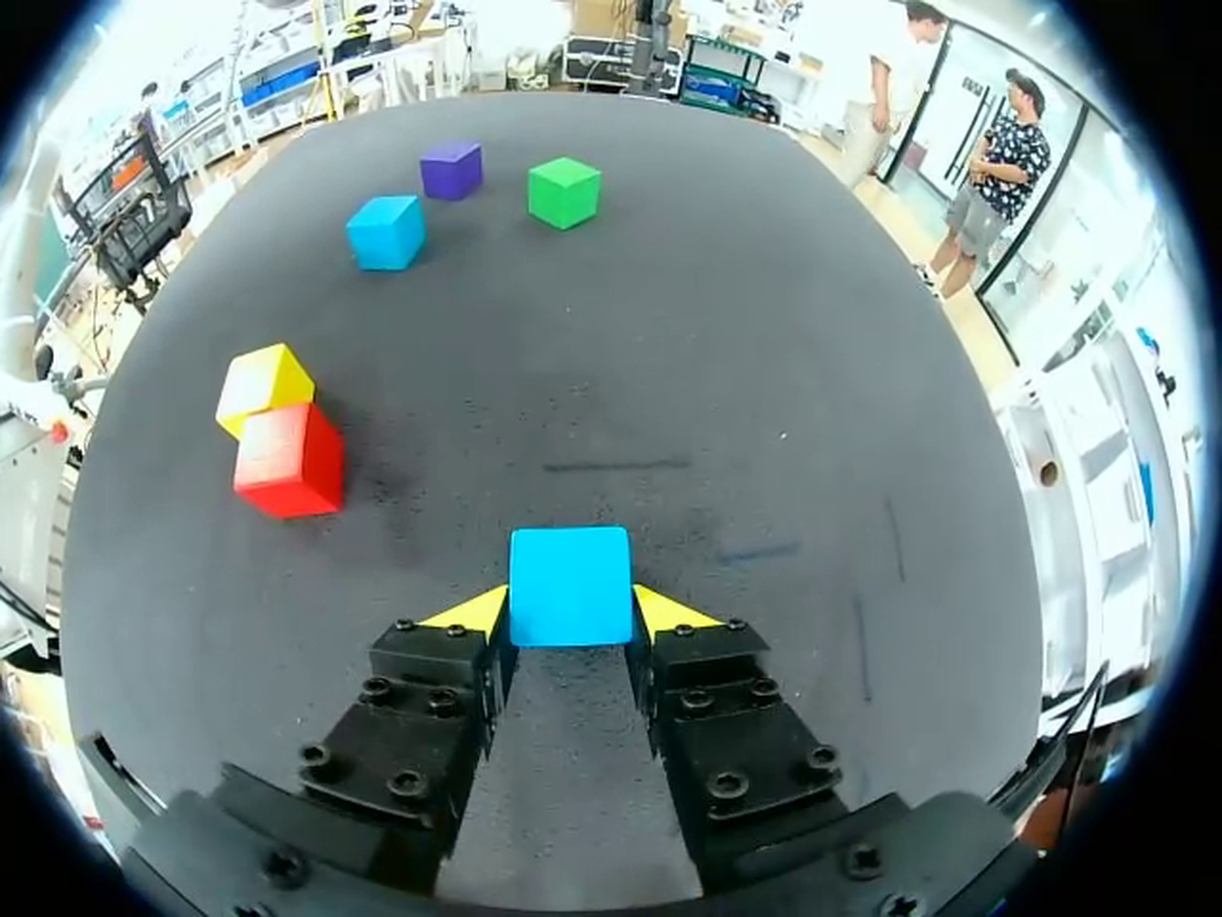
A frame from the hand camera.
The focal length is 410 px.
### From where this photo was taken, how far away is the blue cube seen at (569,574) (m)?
Around 0.096 m.

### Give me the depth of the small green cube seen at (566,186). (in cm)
Around 18.1 cm.

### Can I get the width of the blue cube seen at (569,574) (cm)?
Around 3.0 cm.

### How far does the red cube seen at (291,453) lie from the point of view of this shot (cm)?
Around 10.2 cm.

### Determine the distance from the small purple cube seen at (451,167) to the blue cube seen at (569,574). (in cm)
Around 23.9 cm.

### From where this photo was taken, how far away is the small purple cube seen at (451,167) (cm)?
Around 19.5 cm.

